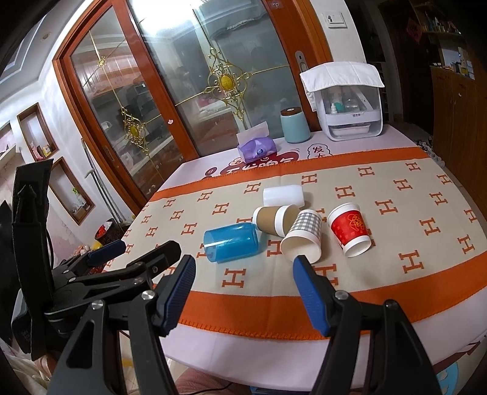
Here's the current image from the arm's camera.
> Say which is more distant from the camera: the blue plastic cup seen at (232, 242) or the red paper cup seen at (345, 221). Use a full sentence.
Between the blue plastic cup seen at (232, 242) and the red paper cup seen at (345, 221), the one lying at greater depth is the blue plastic cup.
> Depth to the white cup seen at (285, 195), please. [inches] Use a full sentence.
The range from the camera to the white cup seen at (285, 195) is 16 in.
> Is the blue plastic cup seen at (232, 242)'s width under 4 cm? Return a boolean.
False
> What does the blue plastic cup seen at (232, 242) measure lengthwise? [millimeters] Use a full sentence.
Measured along its longest side, the blue plastic cup seen at (232, 242) is about 109 mm.
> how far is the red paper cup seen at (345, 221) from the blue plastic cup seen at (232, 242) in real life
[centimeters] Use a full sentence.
The Euclidean distance from the blue plastic cup seen at (232, 242) to the red paper cup seen at (345, 221) measures 21 cm.
